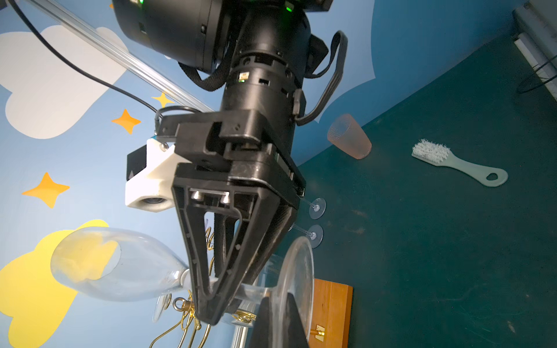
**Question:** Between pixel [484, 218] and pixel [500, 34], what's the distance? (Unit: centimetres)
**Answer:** 39.7 cm.

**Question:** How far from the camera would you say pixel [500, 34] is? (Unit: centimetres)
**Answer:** 41.7 cm.

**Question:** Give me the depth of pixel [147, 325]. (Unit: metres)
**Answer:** 0.479 m.

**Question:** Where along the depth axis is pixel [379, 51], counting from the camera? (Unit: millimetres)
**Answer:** 489 mm.

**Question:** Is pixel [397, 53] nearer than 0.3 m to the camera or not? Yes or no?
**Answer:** No.

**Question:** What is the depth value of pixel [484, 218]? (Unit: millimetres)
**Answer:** 309 mm.

